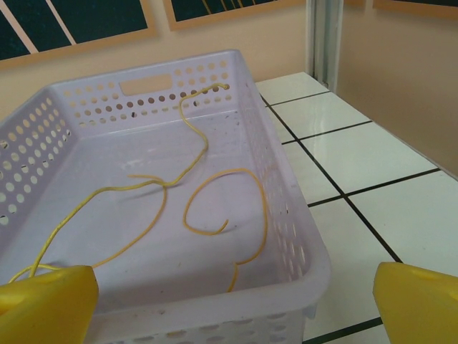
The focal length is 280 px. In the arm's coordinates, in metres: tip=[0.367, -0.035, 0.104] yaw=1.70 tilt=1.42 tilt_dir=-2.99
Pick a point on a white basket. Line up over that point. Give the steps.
White basket: pixel (75, 140)
Going straight down, the gripper lands at: (241, 303)
Gap right in the image ≈ -0.228 m
Gap up in the image ≈ 0.286 m
Image right, in the arm's axes = (cos(yaw), sin(yaw)) = (cos(1.70), sin(1.70)) = (-0.129, 0.992)
Image up, in the arm's axes = (-sin(yaw), cos(yaw)) = (-0.992, -0.129)
Move = gap right * image right + gap up * image up = -0.228 * (-0.129, 0.992) + 0.286 * (-0.992, -0.129) = (-0.254, -0.263) m
Target = tip + move = (0.367, -0.035) + (-0.254, -0.263) = (0.113, -0.298) m
Length of the move = sqrt((-0.254)^2 + (-0.263)^2) = 0.366 m
Lined up before moving (within 0.02 m)? 0.366 >= 0.02, so no
